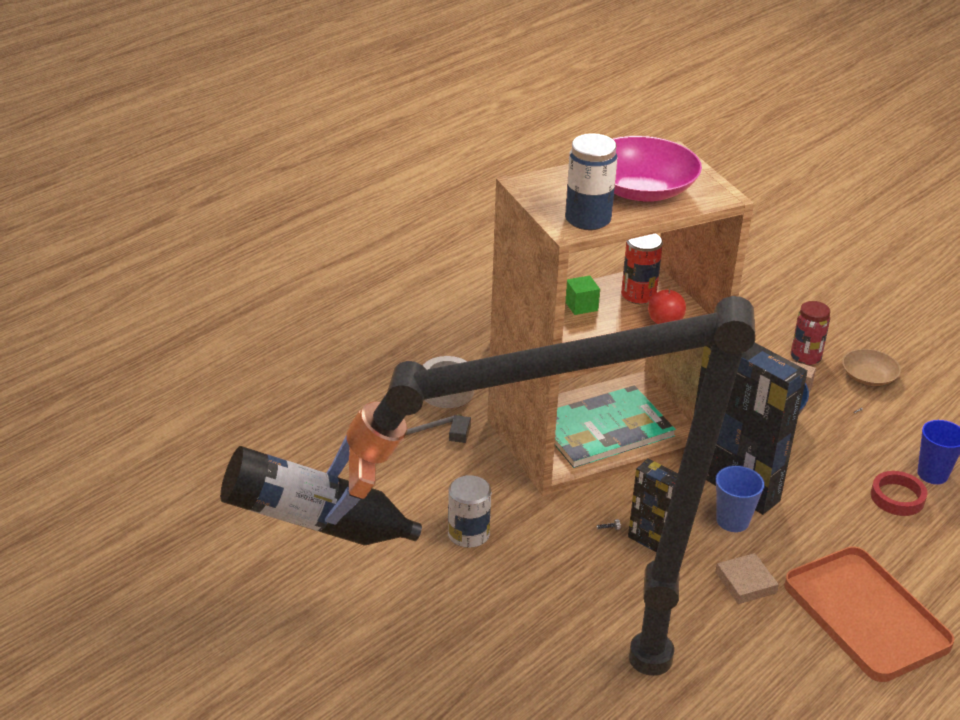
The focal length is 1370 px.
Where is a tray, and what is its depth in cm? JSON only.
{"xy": [869, 613], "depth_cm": 229.8}
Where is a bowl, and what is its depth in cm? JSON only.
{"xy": [653, 168], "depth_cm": 239.9}
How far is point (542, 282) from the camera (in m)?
2.294
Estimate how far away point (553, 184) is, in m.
2.362
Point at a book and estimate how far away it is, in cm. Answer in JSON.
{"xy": [608, 426], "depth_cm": 263.0}
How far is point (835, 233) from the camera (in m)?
3.295
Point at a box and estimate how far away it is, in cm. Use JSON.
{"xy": [746, 578], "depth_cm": 232.9}
